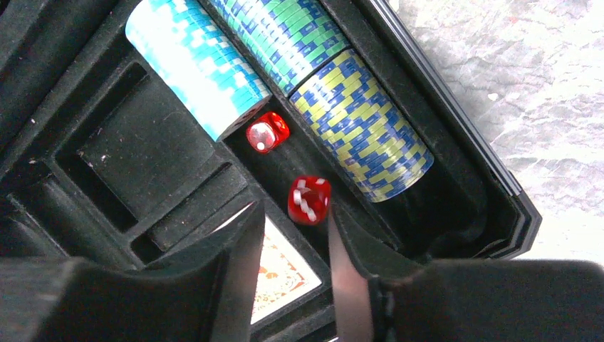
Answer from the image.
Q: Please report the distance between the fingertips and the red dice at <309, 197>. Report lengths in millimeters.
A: 9 millimeters
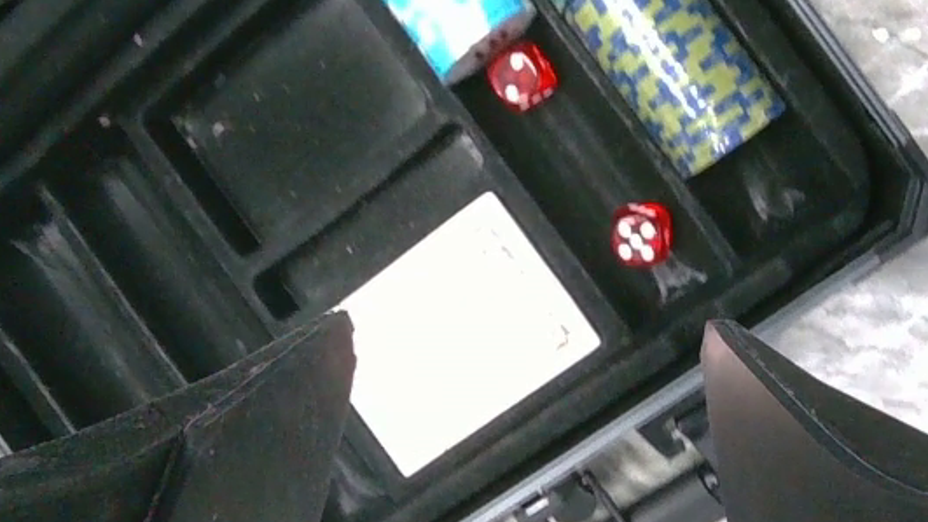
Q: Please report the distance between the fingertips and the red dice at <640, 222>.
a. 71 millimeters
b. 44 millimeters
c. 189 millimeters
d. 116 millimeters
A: d. 116 millimeters
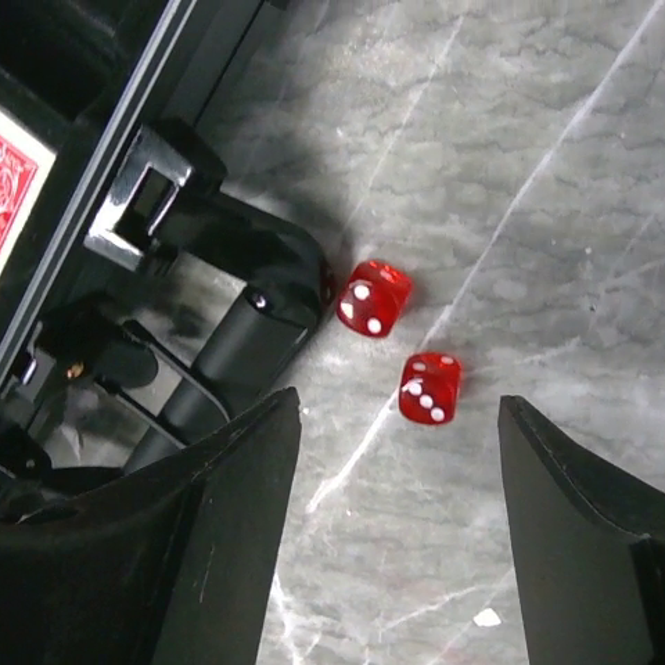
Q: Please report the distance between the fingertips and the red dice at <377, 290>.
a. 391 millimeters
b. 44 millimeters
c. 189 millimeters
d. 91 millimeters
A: b. 44 millimeters
